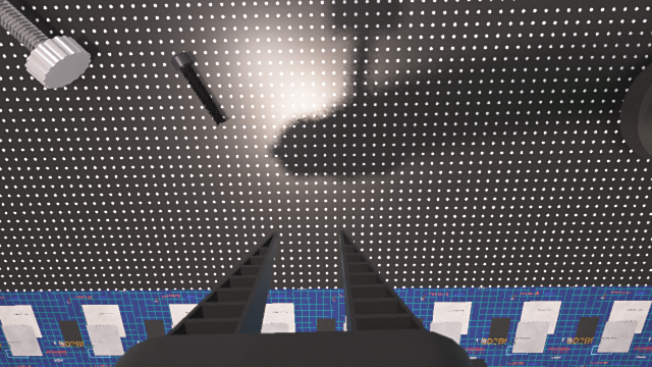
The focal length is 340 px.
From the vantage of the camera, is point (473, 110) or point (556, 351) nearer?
point (473, 110)

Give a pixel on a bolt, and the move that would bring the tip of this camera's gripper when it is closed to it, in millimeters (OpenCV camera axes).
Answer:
(197,85), offset (-90, -102, 81)

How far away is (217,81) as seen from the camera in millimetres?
271

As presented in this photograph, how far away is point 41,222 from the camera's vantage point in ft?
1.027

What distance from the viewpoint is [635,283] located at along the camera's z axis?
32.9 centimetres

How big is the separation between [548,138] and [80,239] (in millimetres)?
426

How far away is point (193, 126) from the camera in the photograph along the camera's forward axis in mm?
283

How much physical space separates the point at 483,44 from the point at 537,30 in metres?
0.040

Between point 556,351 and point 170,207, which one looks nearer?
point 170,207

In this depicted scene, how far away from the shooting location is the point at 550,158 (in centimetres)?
29.0

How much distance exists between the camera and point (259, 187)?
0.984 feet

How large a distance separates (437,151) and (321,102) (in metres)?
0.106

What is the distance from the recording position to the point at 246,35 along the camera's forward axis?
0.260 metres

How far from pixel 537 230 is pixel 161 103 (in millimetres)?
347

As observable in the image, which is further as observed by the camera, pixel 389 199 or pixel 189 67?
pixel 389 199

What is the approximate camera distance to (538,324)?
1.079 metres

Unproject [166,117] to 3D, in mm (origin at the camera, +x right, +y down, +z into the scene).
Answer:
(-132, -54, 281)

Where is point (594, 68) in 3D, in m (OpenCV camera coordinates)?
(0.210, -0.090, 0.266)
